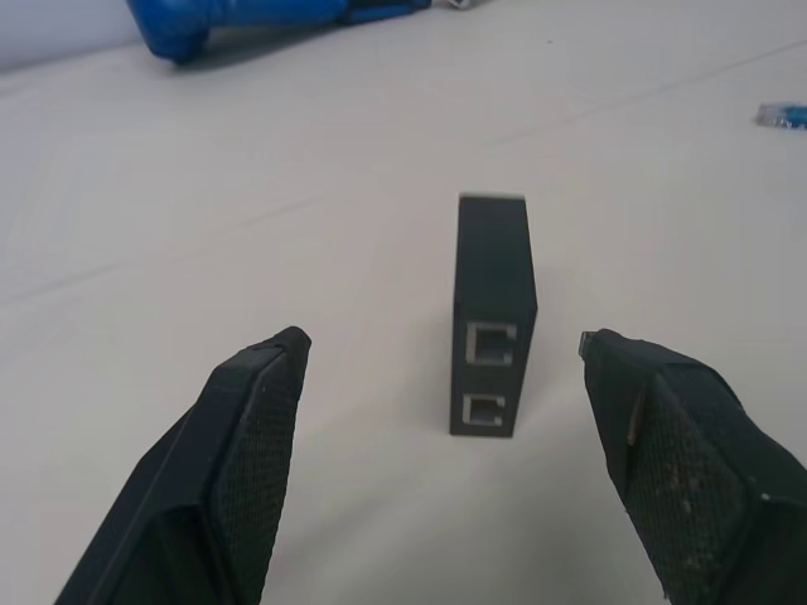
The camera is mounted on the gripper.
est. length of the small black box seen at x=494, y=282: 7 cm
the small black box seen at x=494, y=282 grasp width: 2 cm
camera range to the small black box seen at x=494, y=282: 12 cm
